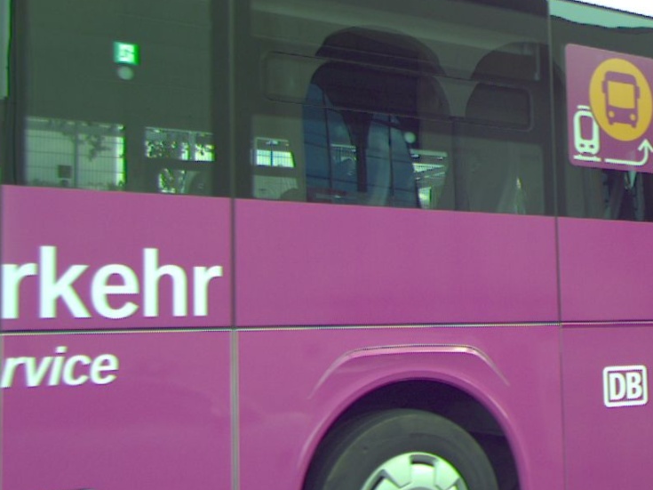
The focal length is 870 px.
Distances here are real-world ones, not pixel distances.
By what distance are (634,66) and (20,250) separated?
3.25 meters

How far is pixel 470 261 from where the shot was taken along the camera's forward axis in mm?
4185

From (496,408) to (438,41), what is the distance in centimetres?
183

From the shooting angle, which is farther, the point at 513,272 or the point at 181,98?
the point at 181,98

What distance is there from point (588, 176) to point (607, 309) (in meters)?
0.76

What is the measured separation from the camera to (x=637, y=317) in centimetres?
452

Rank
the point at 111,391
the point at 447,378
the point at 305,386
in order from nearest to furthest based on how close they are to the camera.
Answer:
1. the point at 111,391
2. the point at 305,386
3. the point at 447,378

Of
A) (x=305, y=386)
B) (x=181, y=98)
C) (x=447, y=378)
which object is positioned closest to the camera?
(x=305, y=386)

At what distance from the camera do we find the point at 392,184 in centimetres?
414

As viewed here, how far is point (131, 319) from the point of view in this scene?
11.9ft

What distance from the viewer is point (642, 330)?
4497 mm

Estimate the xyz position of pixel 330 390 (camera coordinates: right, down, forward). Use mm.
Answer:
(29, 616, 3904)

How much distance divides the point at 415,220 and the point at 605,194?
4.20 feet

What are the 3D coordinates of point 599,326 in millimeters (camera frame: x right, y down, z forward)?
(1421, 410, 4406)

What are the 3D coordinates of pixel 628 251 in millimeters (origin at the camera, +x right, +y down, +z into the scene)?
(1625, 28, 4533)

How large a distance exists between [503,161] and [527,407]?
1.26 m

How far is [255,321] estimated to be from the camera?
3.83 metres

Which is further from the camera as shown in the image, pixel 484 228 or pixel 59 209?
pixel 484 228

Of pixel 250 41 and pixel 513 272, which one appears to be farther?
pixel 513 272

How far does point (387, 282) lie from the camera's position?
4043 millimetres

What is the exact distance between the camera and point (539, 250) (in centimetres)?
433

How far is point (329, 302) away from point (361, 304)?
16 cm

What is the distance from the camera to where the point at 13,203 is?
3.54m
